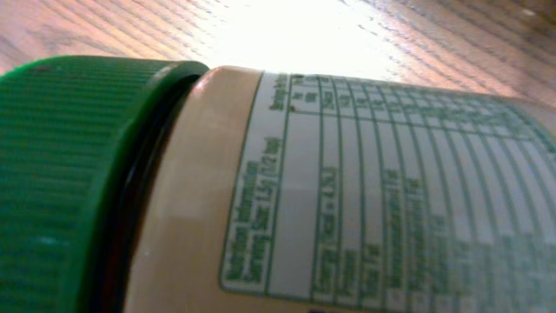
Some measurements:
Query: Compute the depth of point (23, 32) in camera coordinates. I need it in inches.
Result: Around 7.8 in.
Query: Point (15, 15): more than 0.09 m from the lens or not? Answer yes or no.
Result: Yes.
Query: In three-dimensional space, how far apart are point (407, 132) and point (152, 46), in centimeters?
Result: Around 15.0 cm.
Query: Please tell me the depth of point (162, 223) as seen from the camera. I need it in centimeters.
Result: Around 5.0 cm.
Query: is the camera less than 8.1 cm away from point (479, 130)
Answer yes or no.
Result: Yes.
